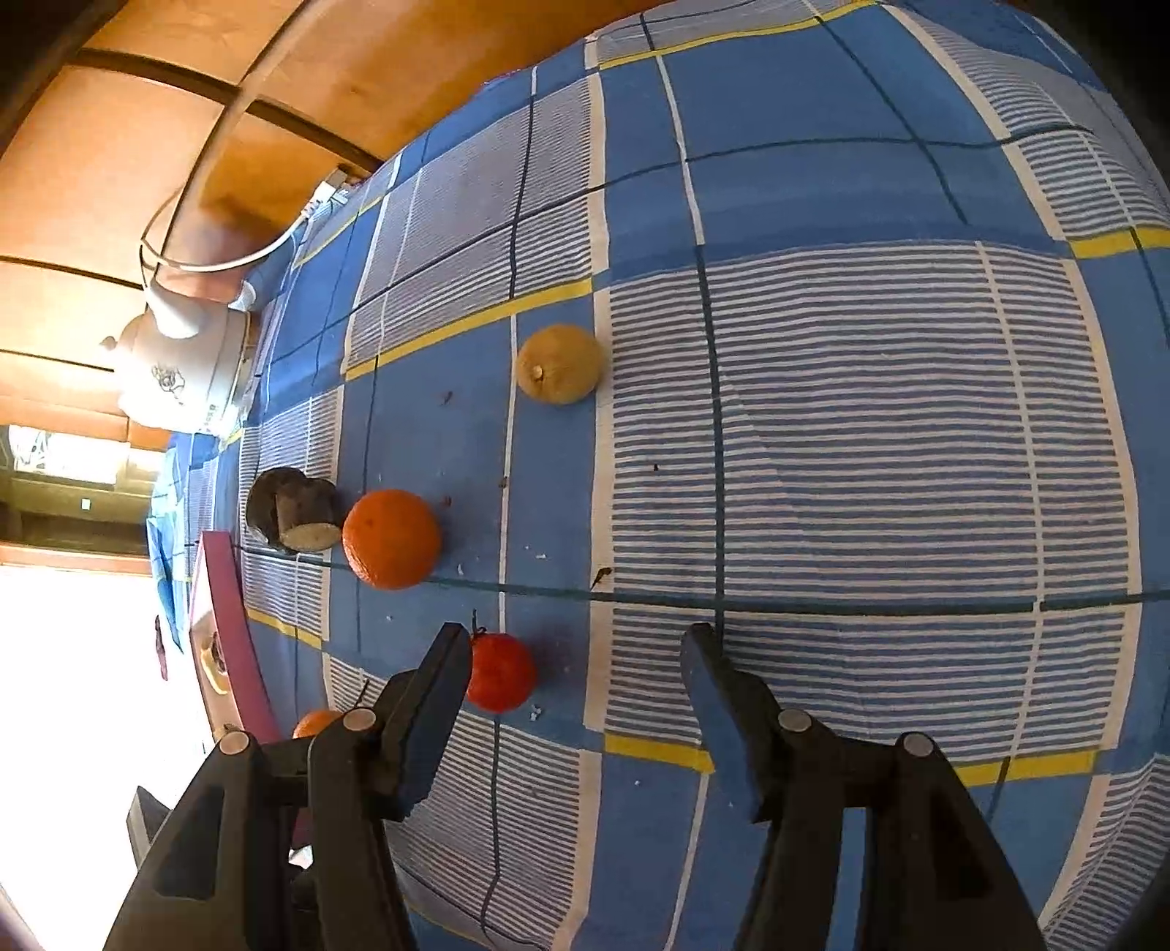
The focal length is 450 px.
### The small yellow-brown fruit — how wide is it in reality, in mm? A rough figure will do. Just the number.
28

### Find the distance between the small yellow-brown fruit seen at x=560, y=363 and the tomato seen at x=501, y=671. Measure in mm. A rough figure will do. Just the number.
95

